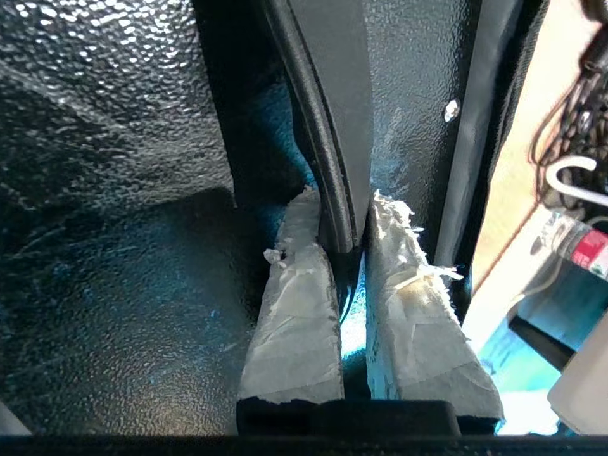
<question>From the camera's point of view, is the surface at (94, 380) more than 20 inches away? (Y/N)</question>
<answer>N.</answer>
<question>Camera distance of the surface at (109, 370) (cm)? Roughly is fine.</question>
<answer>31 centimetres.</answer>
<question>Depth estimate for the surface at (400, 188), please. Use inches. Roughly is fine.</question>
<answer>16 inches.</answer>
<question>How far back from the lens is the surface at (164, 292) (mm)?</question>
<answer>301 millimetres.</answer>
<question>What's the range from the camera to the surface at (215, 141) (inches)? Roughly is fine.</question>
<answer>10 inches.</answer>
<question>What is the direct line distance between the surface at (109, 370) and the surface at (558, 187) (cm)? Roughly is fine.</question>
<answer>65 centimetres.</answer>
